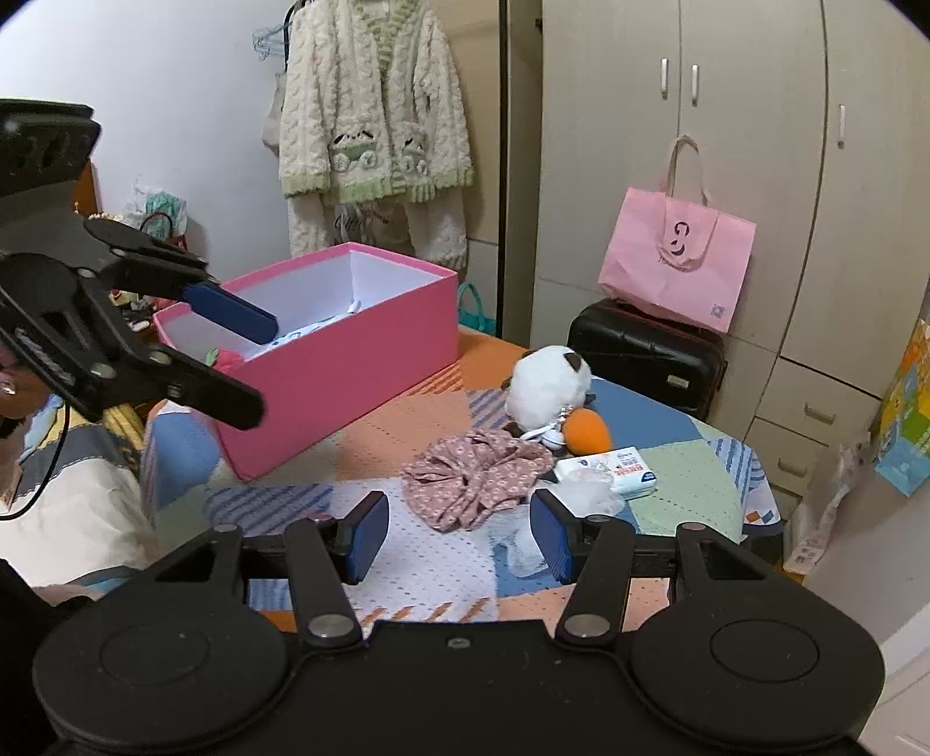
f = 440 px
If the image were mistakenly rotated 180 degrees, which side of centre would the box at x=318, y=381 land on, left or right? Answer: right
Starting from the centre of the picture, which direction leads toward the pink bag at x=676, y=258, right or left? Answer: right
